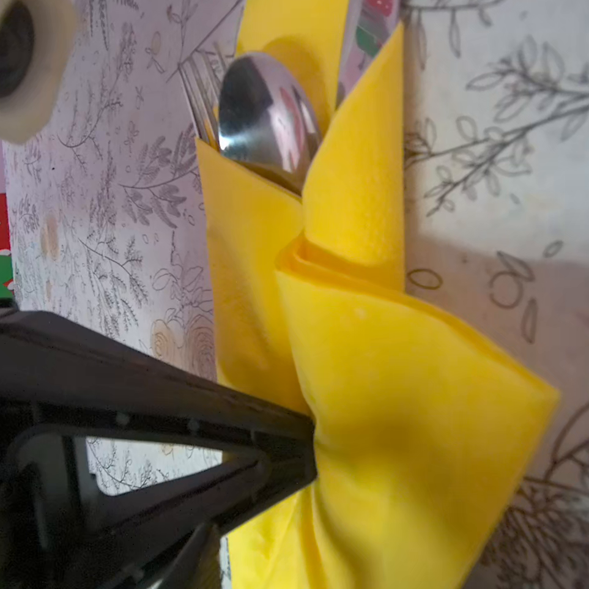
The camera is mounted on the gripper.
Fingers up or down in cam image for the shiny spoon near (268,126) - Up
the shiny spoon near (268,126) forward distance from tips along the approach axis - 4 centimeters
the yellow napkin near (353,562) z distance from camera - 9 centimeters
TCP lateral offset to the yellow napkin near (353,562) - 1 centimeter right
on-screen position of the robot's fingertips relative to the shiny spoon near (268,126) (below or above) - Below
